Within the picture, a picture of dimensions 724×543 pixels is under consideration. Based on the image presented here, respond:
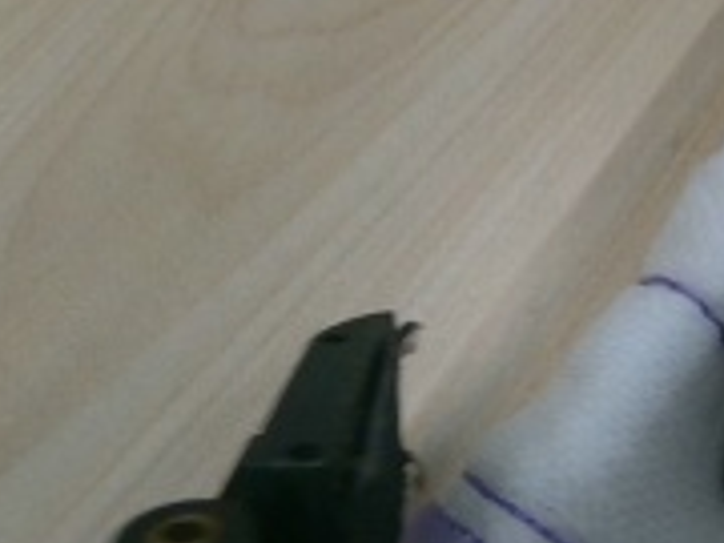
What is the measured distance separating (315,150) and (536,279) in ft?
0.13

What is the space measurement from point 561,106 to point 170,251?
6.4 centimetres

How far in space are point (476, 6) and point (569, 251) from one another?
4.8 centimetres

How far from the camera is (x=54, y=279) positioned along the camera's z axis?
5.35 inches

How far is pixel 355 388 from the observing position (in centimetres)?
8.2

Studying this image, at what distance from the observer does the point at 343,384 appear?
0.273ft

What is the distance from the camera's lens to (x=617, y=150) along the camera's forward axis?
0.13m

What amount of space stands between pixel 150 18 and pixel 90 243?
0.04 meters

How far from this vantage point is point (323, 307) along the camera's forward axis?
12.9 centimetres

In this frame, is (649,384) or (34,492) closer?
(649,384)

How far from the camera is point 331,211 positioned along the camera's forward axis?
0.14 meters

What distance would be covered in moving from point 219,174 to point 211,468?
4.6cm

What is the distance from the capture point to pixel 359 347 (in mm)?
90

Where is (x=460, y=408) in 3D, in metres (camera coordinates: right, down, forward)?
(0.014, 0.019, 0.120)

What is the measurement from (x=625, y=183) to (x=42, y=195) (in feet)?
0.29

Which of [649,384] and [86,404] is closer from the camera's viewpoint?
[649,384]

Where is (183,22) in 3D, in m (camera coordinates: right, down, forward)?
(-0.029, -0.041, 0.154)

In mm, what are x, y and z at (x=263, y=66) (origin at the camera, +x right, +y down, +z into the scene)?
(-15, -33, 148)

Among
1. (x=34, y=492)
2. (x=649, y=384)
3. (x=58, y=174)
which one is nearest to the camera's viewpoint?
(x=649, y=384)

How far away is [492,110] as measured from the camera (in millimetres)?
140

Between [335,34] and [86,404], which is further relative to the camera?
[335,34]

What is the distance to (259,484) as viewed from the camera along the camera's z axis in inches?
2.77

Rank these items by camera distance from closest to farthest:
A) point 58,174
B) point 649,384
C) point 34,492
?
point 649,384 → point 34,492 → point 58,174
